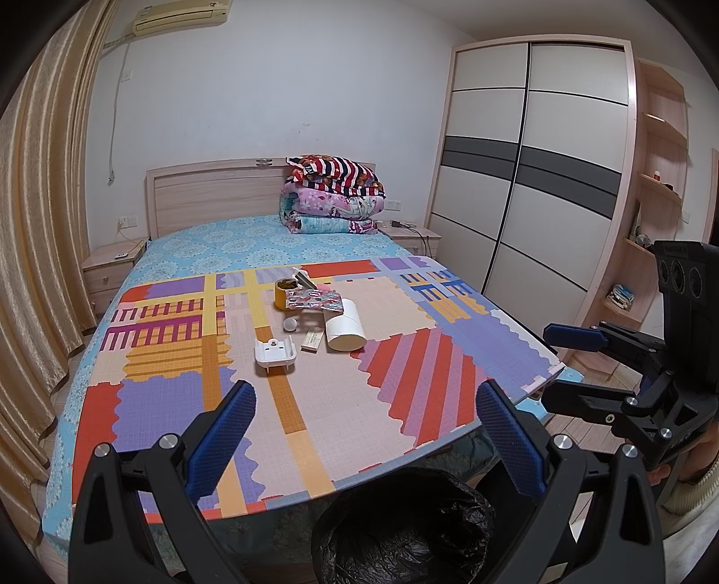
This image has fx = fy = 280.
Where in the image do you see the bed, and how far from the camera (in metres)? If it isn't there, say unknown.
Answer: (216, 243), 1.416m
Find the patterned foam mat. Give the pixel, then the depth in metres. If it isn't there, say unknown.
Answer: (315, 395), 0.323m
